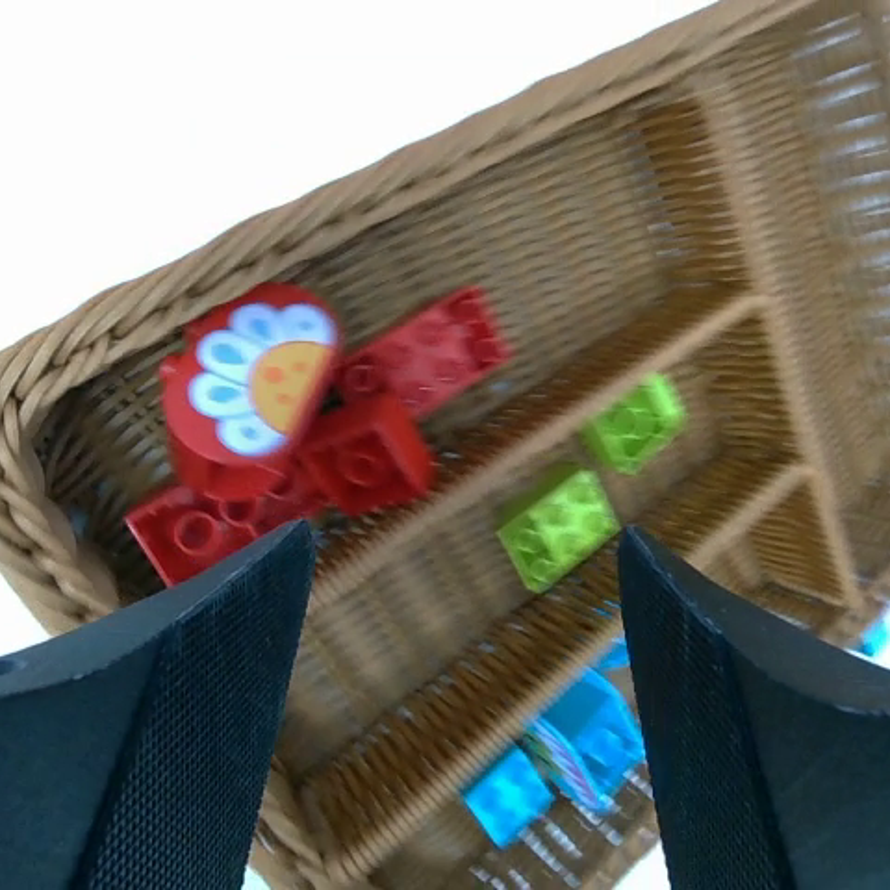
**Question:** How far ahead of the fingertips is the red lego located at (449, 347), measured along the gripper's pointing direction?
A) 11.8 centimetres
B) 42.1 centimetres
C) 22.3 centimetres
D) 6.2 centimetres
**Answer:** A

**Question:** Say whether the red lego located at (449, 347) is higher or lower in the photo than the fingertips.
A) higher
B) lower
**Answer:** A

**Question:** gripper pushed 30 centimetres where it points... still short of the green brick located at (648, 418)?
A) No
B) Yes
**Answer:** A

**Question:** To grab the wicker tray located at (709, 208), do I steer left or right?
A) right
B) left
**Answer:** A

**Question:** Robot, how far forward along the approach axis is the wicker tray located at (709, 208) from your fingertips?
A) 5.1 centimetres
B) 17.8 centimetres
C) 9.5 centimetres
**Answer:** B

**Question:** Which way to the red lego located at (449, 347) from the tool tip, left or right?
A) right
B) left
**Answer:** B

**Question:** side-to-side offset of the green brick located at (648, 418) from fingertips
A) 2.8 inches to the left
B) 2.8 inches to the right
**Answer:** B

